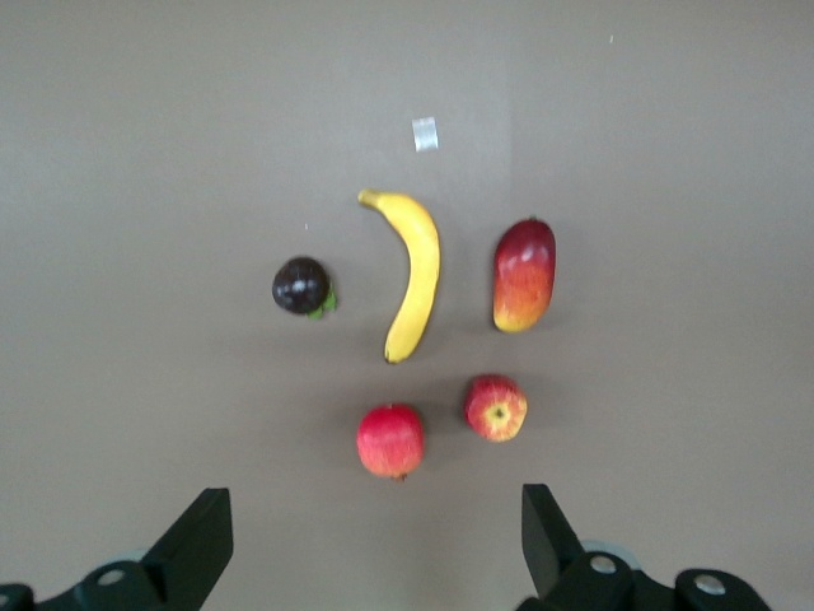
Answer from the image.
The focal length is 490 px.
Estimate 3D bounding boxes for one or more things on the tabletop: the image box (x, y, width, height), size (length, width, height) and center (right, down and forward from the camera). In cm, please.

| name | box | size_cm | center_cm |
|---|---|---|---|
| red apple | [464, 374, 64, 68] | [6.3, 6.1, 7.3] | [9.4, 10.5, 54.2] |
| yellow banana | [359, 190, 81, 174] | [18.3, 7.3, 3.6] | [0.0, -3.4, 53.7] |
| red apple | [356, 404, 68, 77] | [7.5, 6.9, 6.6] | [-1.8, 14.6, 55.4] |

